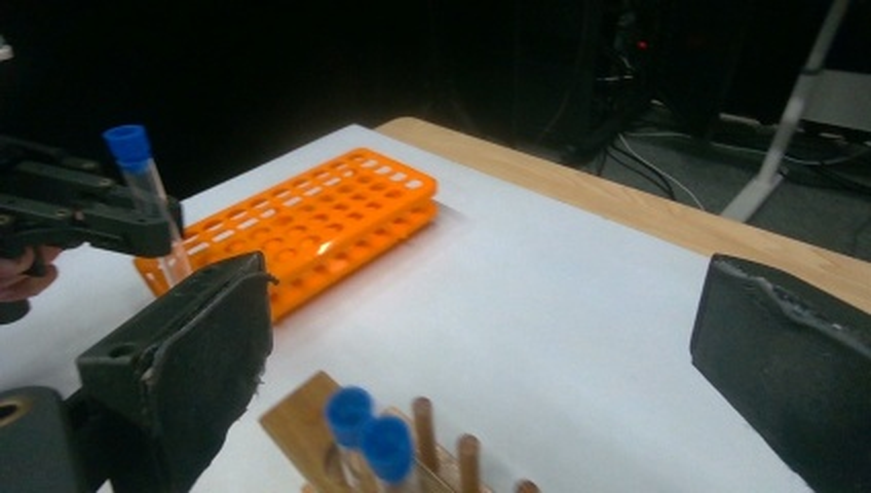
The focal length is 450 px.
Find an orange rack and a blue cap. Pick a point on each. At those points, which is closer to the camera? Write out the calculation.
Orange rack: at (331, 218), depth ≈ 38.2 cm
Blue cap: at (389, 446), depth ≈ 13.9 cm
Compare the depths: 13.9 < 38.2
Answer: blue cap
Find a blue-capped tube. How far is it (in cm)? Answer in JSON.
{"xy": [126, 138], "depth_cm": 21.5}
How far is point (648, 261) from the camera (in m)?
0.37
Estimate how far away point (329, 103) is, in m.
1.36
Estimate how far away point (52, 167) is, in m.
0.25
